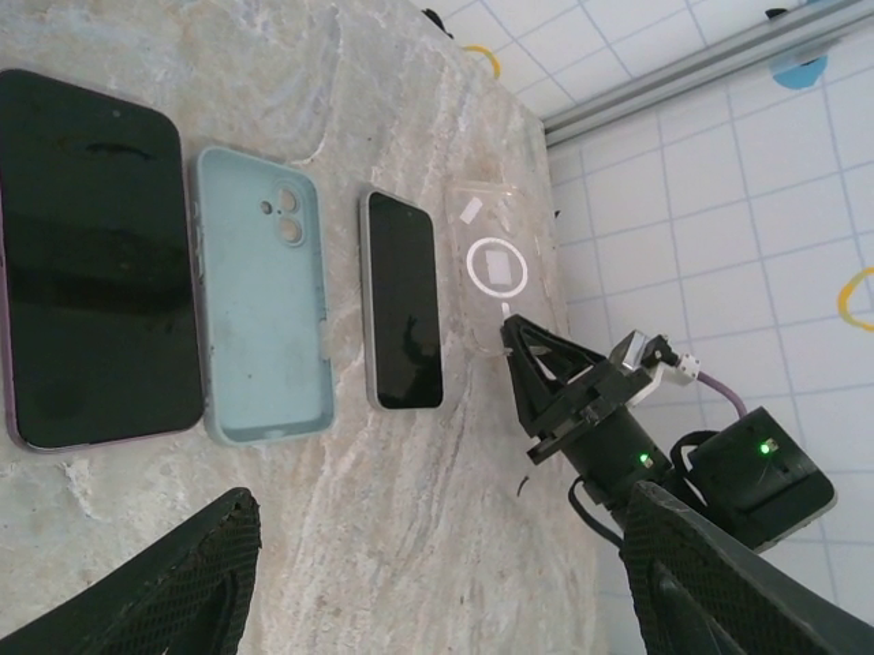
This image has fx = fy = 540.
<question>the depth at the case at pixel (268,367) (meters)? Round it.</question>
<answer>0.28 meters.</answer>
<question>Measure longest side of the case at pixel (268,367). [meters] Round it.</question>
<answer>0.15 meters.</answer>
